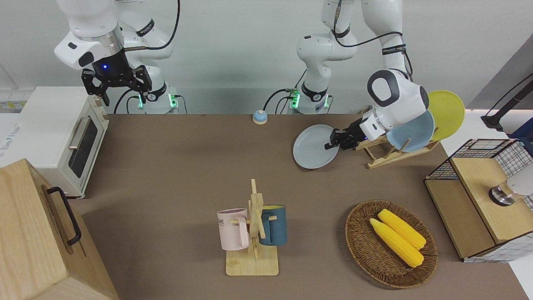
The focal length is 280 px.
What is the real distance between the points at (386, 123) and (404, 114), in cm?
5.7
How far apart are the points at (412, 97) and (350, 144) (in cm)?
27.4
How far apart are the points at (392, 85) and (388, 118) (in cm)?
9.7
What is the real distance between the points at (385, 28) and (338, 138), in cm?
36.7
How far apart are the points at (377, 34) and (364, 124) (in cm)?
29.7
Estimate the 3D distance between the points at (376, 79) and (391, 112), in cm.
10.9
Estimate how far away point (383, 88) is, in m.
0.848
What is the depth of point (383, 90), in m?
0.846
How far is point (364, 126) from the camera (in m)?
0.877
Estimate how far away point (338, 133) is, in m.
0.986
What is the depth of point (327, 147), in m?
1.059
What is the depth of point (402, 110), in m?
0.833
